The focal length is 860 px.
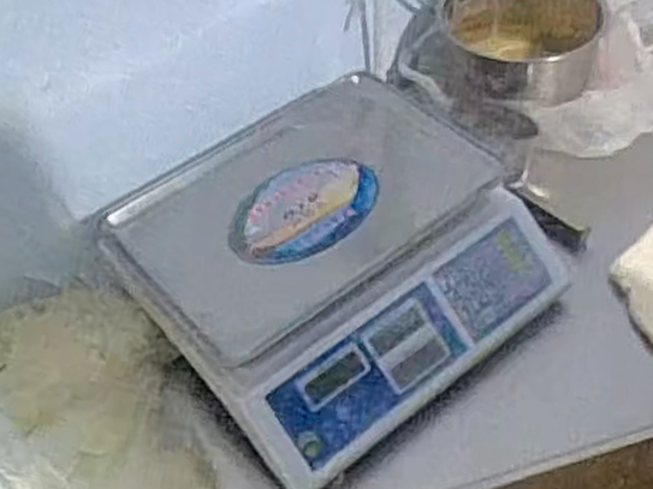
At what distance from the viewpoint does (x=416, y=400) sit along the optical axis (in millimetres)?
756

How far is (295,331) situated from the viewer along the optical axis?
737 millimetres

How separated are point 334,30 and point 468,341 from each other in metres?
0.466

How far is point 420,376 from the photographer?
2.487ft

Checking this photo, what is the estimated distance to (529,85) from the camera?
3.111 ft

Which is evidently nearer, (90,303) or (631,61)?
(90,303)

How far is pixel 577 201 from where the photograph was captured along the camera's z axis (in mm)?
918

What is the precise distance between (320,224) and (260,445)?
0.207 m

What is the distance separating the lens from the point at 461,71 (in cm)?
98.3

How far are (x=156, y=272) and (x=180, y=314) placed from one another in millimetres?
50

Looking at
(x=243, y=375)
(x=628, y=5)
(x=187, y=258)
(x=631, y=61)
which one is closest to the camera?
(x=243, y=375)

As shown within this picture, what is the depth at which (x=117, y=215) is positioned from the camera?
82.5 centimetres

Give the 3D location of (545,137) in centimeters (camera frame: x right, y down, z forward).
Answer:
(24.2, -11.8, 92.9)

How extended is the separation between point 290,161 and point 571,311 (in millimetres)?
327

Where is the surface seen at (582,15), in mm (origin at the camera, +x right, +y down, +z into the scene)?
(336, -302, 1095)

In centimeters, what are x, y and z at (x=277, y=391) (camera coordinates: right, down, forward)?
(-4.0, 12.1, 71.7)

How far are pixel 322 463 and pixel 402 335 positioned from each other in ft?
0.425

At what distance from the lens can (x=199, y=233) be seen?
2.674ft

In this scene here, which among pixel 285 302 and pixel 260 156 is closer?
pixel 285 302

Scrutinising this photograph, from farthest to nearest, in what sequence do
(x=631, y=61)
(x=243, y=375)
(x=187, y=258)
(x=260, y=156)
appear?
(x=631, y=61)
(x=260, y=156)
(x=187, y=258)
(x=243, y=375)

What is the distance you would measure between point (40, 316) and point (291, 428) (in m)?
0.280

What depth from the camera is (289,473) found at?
71.7 centimetres

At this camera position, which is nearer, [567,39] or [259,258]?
[259,258]
